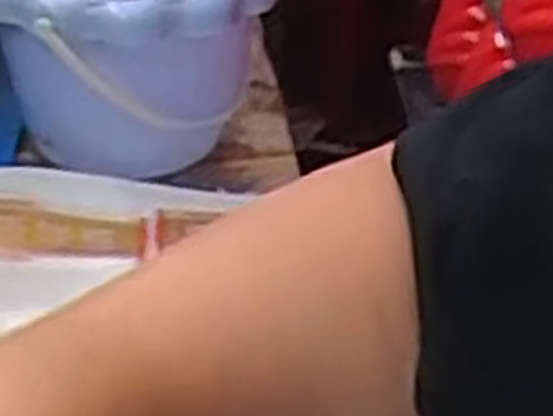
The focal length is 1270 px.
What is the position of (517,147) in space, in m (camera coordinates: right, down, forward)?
(0.058, -0.015, 0.318)

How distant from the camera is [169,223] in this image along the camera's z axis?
649 millimetres

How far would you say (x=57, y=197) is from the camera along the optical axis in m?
0.651

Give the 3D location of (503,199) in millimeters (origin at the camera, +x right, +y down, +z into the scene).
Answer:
(54, -2, 311)

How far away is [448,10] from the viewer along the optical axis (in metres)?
1.189

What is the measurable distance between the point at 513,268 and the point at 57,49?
36.5 cm

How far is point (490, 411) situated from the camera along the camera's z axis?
0.329 metres

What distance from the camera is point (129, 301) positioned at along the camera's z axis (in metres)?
0.289

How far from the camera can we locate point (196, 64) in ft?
2.051

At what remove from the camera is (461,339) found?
0.315m

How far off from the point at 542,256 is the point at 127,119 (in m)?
0.379

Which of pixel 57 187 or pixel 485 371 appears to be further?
pixel 57 187

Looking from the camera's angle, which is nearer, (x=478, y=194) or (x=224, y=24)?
(x=478, y=194)

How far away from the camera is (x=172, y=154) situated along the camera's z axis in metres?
0.678

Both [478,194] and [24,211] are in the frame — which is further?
[24,211]

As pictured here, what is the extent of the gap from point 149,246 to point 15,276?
71mm

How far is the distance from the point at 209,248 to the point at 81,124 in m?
0.354

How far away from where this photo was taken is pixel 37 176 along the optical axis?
2.169 ft

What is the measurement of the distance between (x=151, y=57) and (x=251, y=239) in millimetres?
299

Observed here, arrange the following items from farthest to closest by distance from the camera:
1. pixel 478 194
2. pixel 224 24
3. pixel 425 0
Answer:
pixel 425 0 > pixel 224 24 > pixel 478 194

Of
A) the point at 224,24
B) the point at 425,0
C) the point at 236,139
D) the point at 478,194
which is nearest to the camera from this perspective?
the point at 478,194

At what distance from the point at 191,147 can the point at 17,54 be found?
0.346 feet

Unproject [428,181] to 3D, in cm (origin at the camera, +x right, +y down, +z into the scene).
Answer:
(3.9, -0.7, 33.9)
